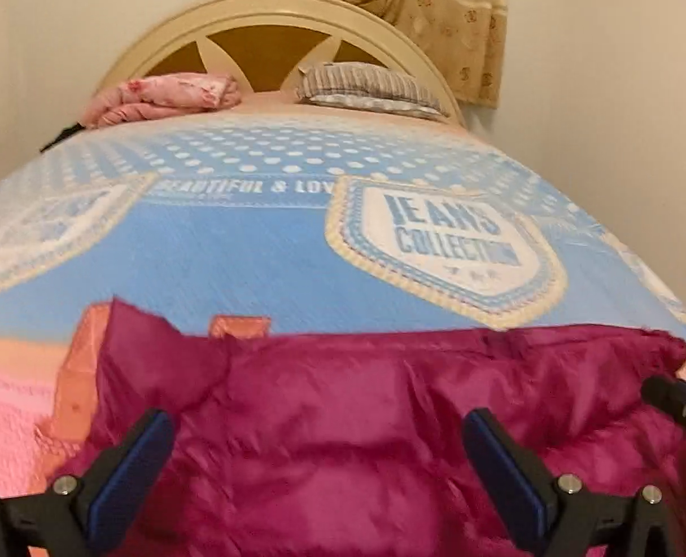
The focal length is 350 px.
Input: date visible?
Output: No
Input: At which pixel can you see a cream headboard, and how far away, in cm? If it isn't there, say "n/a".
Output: (269,17), 121.1 cm
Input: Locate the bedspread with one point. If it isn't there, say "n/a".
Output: (235,271)
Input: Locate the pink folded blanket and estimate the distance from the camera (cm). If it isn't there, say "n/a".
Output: (162,99), 91.9 cm
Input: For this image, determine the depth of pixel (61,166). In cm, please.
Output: 56.7 cm
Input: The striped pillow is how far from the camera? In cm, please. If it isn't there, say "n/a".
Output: 122.6 cm
